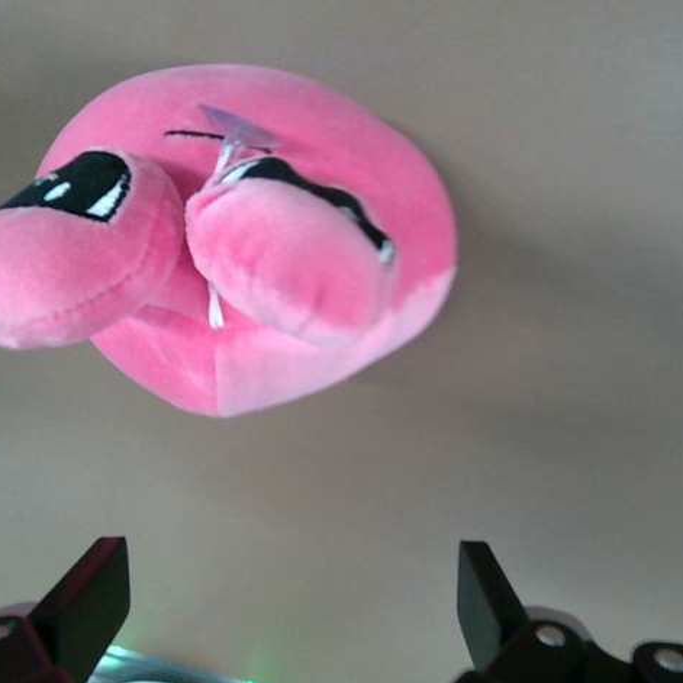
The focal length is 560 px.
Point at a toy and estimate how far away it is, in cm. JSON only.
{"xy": [244, 238], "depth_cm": 13.2}
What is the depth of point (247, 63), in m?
0.279
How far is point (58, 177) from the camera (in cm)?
14.2
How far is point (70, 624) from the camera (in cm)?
11.7
